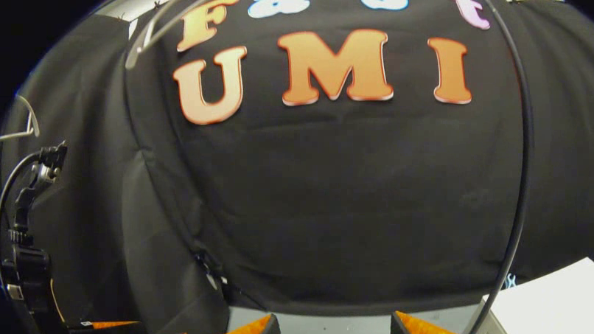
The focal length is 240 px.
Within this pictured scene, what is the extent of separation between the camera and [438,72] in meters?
0.678

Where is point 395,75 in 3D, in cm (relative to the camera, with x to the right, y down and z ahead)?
(31.7, -37.6, 71.3)

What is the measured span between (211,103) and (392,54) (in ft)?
2.213

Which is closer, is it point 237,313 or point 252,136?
point 252,136

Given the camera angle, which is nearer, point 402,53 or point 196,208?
point 402,53

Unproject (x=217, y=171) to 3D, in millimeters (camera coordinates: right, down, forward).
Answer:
(-312, 9, 893)

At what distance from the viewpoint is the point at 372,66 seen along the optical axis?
725 mm

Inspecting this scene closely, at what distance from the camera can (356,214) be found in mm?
821

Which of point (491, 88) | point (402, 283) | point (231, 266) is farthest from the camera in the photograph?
point (231, 266)

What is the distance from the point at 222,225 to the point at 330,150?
580 millimetres

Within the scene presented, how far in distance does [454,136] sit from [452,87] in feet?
0.705

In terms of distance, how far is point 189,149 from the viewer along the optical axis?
2.953 ft

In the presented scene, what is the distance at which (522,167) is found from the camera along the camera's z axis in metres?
0.245

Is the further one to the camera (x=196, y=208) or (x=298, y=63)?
(x=196, y=208)

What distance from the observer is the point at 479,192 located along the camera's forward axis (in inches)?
28.00

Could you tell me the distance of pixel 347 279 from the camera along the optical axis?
88.9cm

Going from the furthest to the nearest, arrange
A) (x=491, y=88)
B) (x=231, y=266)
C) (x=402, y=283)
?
(x=231, y=266)
(x=402, y=283)
(x=491, y=88)

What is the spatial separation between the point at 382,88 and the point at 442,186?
45.2cm

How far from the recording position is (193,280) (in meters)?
0.928

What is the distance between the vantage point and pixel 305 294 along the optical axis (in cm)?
96.7

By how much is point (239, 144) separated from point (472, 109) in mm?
868

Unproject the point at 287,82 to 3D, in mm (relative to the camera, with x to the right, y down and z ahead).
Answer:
(-41, -337, 782)

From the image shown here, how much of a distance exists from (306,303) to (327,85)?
1104mm
